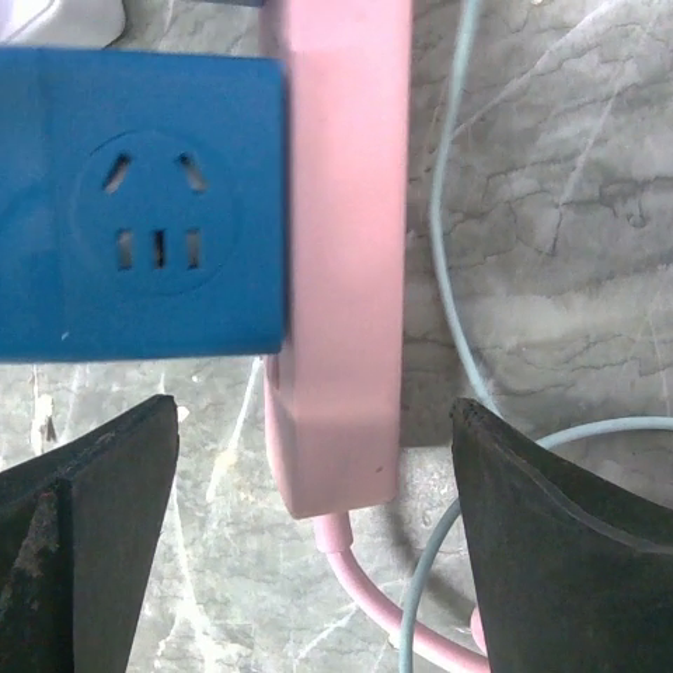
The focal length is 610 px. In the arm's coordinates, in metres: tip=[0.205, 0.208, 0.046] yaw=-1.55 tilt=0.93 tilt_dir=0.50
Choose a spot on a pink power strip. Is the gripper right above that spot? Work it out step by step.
Pink power strip: pixel (340, 41)
Spot straight below the gripper: (313, 410)
Error right in the picture: about 0.015 m
Error up in the picture: about 0.080 m
Picture right, in the arm's axes = (cos(yaw), sin(yaw)) = (cos(-1.55), sin(-1.55)) = (0.021, -1.000)
Picture up, in the arm's axes = (-sin(yaw), cos(yaw)) = (1.000, 0.021)
Move = error right * picture right + error up * picture up = 0.015 * (0.021, -1.000) + 0.080 * (1.000, 0.021) = (0.080, -0.013) m
New position = tip + move = (0.205, 0.208) + (0.080, -0.013) = (0.285, 0.195) m
Distance to move = sqrt(0.080^2 + (-0.013)^2) = 0.081 m
Lined up (within 0.02 m)? 0.081 >= 0.02, so no
